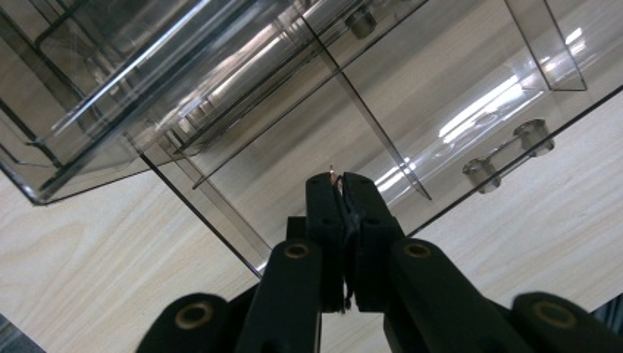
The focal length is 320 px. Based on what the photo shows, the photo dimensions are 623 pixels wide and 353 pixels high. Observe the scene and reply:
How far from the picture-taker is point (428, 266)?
0.066 metres

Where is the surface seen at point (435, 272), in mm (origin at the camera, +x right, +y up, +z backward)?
(25, -19, -63)

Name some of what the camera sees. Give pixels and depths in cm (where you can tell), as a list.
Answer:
- clear lid panel [454, 88]
- metal handle [507, 153]: 12.5 cm

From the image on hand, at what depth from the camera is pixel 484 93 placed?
0.559ft

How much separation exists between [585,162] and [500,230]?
0.059 metres

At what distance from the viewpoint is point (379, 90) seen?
0.170 meters

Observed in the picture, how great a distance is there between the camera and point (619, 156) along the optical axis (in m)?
0.177

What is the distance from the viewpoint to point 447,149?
0.578 feet

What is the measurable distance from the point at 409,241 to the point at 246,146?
121 millimetres

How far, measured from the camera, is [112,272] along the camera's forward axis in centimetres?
18.9

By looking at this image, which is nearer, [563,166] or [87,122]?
[87,122]

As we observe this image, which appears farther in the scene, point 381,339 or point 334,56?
point 381,339

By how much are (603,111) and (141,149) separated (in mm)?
227

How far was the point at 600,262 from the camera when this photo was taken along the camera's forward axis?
190mm

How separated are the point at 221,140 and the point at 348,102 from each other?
0.072 m

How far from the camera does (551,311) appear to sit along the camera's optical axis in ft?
0.178

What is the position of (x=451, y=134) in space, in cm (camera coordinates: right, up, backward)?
(7.7, 2.3, -17.5)

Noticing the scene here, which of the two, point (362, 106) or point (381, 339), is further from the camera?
point (381, 339)
